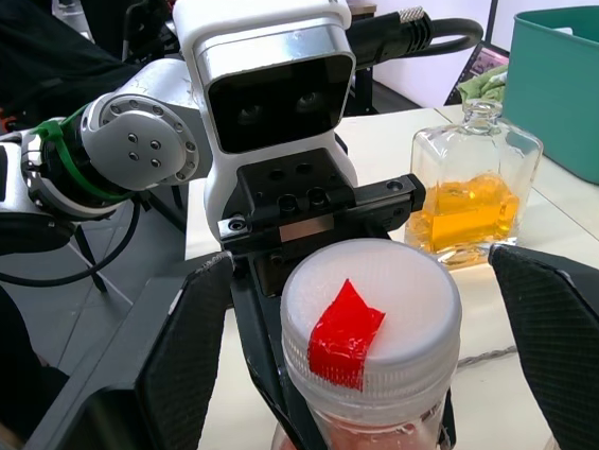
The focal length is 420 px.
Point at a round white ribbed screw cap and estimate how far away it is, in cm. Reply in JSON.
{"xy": [369, 309], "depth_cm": 8.0}
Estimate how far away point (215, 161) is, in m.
0.144
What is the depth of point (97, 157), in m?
0.235
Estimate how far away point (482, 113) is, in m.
0.327
